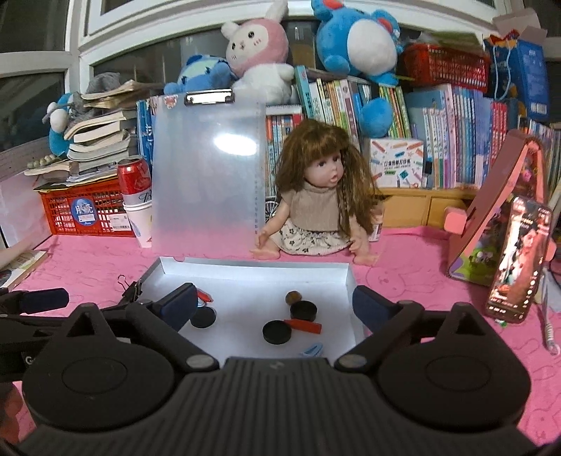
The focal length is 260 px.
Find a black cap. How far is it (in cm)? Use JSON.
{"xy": [277, 333], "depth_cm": 28.6}
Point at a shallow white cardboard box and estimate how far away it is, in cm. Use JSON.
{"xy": [248, 292], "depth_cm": 36.2}
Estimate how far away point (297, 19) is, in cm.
52.4
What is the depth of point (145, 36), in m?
0.559
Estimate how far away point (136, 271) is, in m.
0.417
